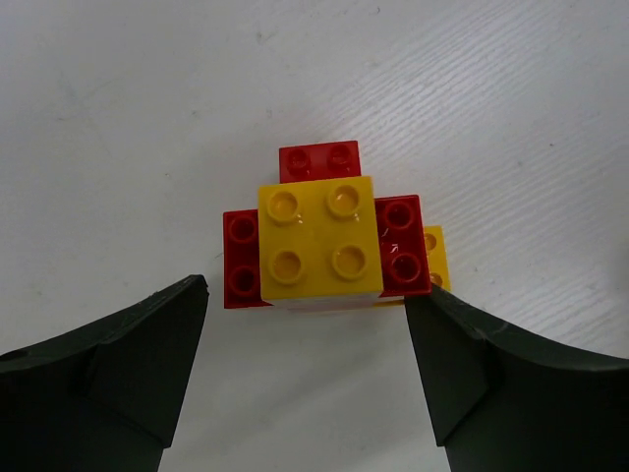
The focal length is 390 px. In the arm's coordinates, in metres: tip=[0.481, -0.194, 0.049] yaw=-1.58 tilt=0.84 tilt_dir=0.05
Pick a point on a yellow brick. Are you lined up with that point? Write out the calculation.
Yellow brick: at (317, 240)
Spot straight below the gripper: (302, 283)
Gap right in the image ≈ 0.010 m
Gap up in the image ≈ 0.019 m
Image right, in the arm's axes = (cos(yaw), sin(yaw)) = (cos(-1.58), sin(-1.58)) = (-0.009, -1.000)
Image up, in the arm's axes = (-sin(yaw), cos(yaw)) = (1.000, -0.009)
Move = gap right × image right + gap up × image up = 0.010 × (-0.009, -1.000) + 0.019 × (1.000, -0.009) = (0.019, -0.010) m
Goal = tip + move = (0.481, -0.194) + (0.019, -0.010) = (0.500, -0.204) m
Distance to move = √(0.019² + (-0.010)²) = 0.021 m
Lined up (within 0.02 m)? 0.021 ≥ 0.02, so no
